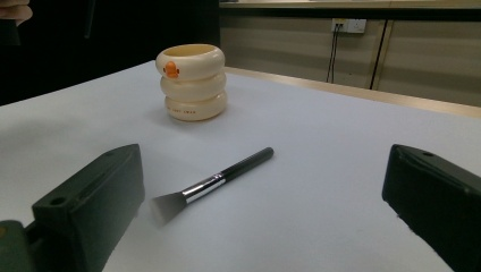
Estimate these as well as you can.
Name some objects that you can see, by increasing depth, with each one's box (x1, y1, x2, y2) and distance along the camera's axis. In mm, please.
- makeup brush: [150, 147, 273, 226]; 225 mm
- cream ribbed cup: [155, 44, 227, 121]; 343 mm
- white power outlet: [331, 18, 366, 33]; 1313 mm

